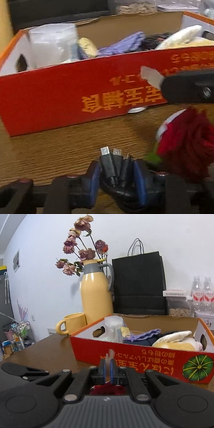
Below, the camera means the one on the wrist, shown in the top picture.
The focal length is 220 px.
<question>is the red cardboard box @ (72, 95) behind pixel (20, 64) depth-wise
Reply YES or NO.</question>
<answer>NO.</answer>
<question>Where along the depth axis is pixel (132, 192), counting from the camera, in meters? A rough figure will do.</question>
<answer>0.12</answer>
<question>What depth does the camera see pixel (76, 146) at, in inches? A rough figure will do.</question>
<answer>8</answer>
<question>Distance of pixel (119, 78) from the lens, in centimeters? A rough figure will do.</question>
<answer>21</answer>
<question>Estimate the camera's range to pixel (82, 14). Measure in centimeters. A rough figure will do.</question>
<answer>50</answer>
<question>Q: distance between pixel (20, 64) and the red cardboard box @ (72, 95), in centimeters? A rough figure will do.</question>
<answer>13</answer>
